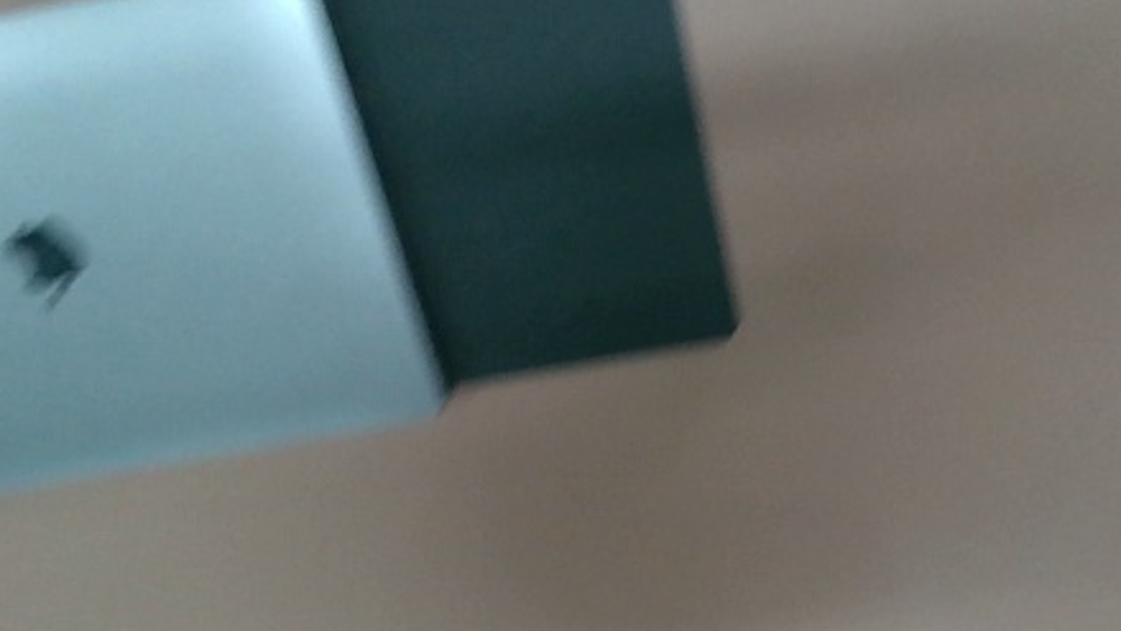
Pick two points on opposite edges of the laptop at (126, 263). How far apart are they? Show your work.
Real span: about 21.5 cm
Edges: (79, 0), (162, 462)
Span in the image = sqrt((162 - 79)^2 + (462 - 0)^2) = 469 px
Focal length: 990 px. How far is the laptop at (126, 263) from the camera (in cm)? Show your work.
Depth = focal length * real span / span in the image = 990 * 21.5 / 469 = 45.4 cm
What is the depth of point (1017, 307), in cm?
46.4
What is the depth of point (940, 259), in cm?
45.4
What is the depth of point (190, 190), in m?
0.43
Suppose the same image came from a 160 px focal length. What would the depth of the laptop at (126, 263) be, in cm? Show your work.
Depth = focal length * real span / span in the image = 160 * 21.5 / 469 = 7.3 cm
